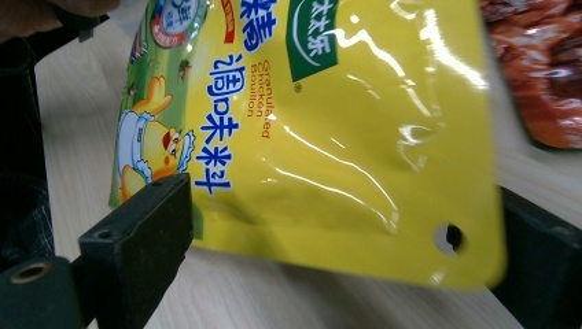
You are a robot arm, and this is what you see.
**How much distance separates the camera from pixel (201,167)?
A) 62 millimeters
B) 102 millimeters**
B)

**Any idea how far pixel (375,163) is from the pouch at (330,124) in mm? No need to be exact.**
16 millimeters

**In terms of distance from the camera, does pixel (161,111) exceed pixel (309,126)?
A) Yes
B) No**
A)

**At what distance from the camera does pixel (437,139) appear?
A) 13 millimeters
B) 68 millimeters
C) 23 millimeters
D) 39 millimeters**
B)

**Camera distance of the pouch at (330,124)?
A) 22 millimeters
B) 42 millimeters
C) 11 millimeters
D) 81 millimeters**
D)

